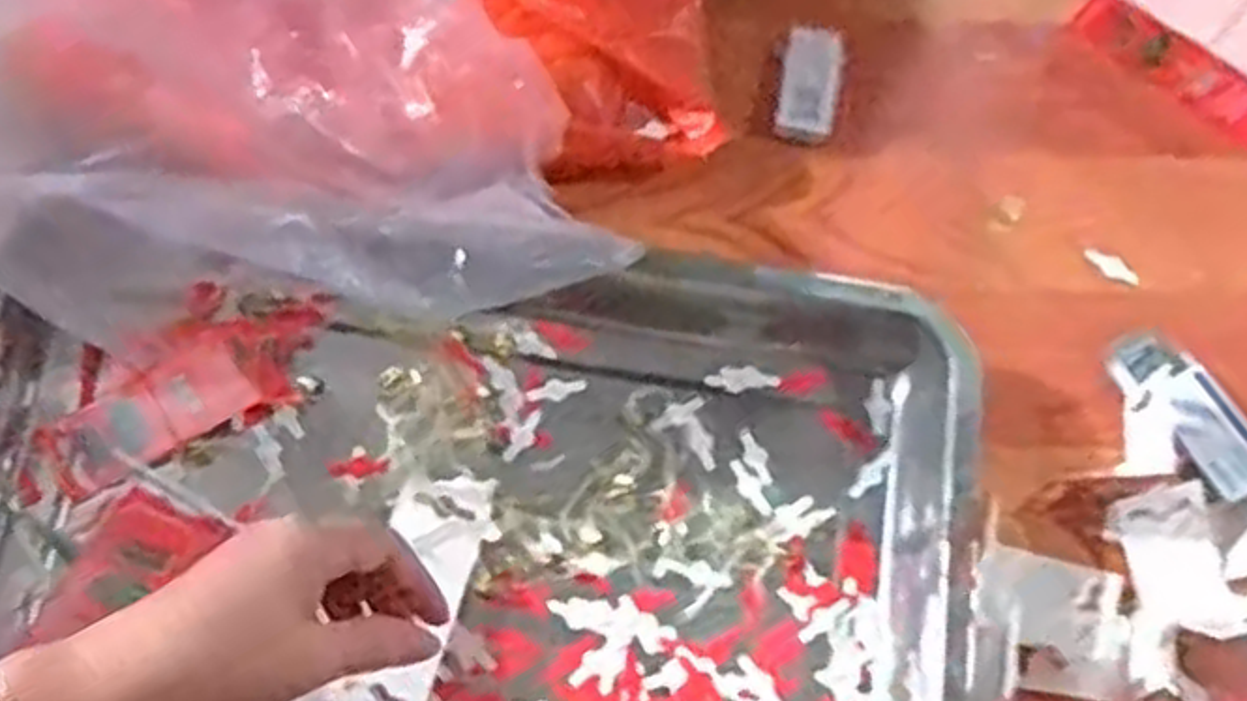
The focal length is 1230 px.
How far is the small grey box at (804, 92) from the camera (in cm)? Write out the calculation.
Endpoints: (817, 27), (801, 144)
True span ≈ 6.7 cm
Span in pixels = √((817 − 801)² + (144 − 27)²) = 118 px
Distance = focal length × true span ÷ span in pixels = 1230 × 6.7 ÷ 118 = 69.8 cm
